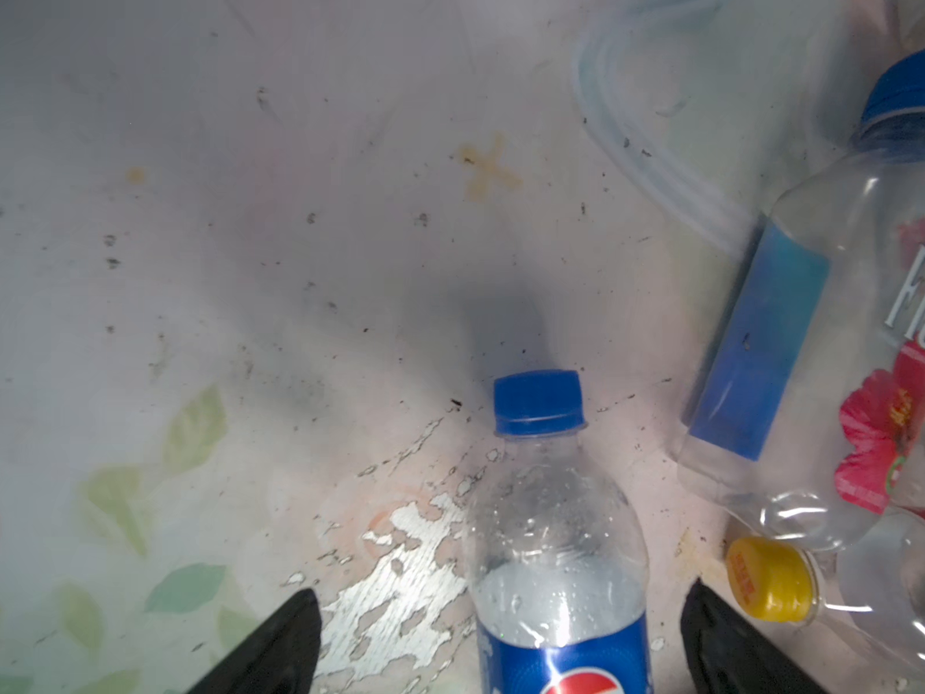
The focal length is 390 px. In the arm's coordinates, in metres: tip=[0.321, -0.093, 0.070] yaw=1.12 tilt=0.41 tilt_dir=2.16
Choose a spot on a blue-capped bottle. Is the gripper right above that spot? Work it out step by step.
Blue-capped bottle: pixel (554, 543)
Going straight down, the gripper lands at: (461, 496)
Offset right in the picture ≈ 0.023 m
Offset up in the picture ≈ 0.001 m
Picture right, in the arm's axes = (cos(yaw), sin(yaw)) = (cos(1.12), sin(1.12)) = (0.436, 0.900)
Picture up, in the arm's axes = (-sin(yaw), cos(yaw)) = (-0.900, 0.436)
Move = offset right × picture right + offset up × picture up = 0.023 × (0.436, 0.900) + 0.001 × (-0.900, 0.436) = (0.009, 0.021) m
Target = tip + move = (0.321, -0.093) + (0.009, 0.021) = (0.330, -0.072) m
Length of the move = √(0.009² + 0.021²) = 0.023 m
Lined up (within 0.02 m)? 0.023 ≥ 0.02, so no
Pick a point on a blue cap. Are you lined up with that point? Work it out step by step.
Blue cap: pixel (539, 398)
Going straight down, the gripper lands at: (461, 496)
Offset right in the picture ≈ 0.022 m
Offset up in the picture ≈ 0.040 m
Picture right, in the arm's axes = (cos(yaw), sin(yaw)) = (cos(1.12), sin(1.12)) = (0.436, 0.900)
Picture up, in the arm's axes = (-sin(yaw), cos(yaw)) = (-0.900, 0.436)
Move = offset right × picture right + offset up × picture up = 0.022 × (0.436, 0.900) + 0.040 × (-0.900, 0.436) = (-0.026, 0.037) m
Target = tip + move = (0.321, -0.093) + (-0.026, 0.037) = (0.295, -0.056) m
Length of the move = √((-0.026)² + 0.037²) = 0.045 m
Lined up (within 0.02 m)? 0.045 ≥ 0.02, so no
